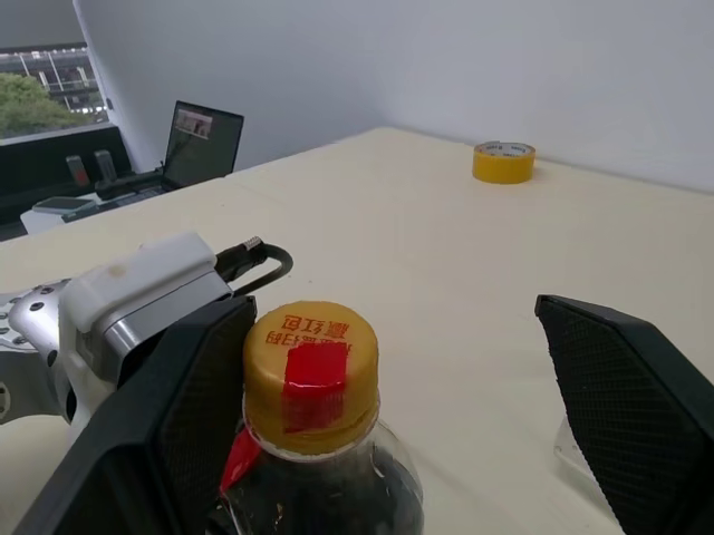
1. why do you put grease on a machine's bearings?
It cuts friction and wear between the moving parts.
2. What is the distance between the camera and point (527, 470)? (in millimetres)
256
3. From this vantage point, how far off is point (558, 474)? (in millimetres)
253
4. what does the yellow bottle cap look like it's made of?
plastic
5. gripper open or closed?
open
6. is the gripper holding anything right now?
no, nothing gripped between the fingers
